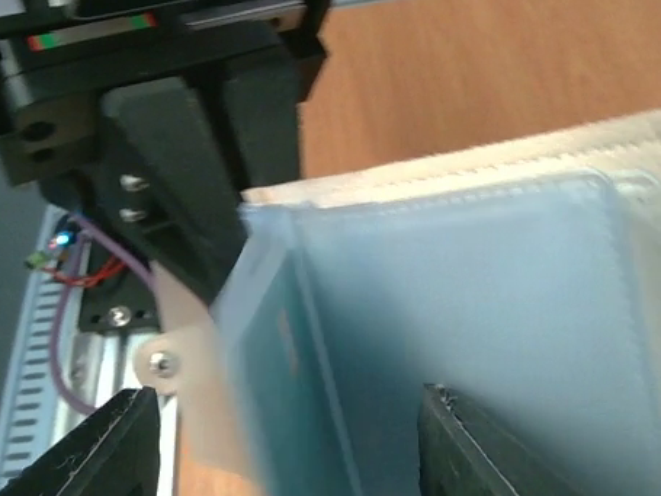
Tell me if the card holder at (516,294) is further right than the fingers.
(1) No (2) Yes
2
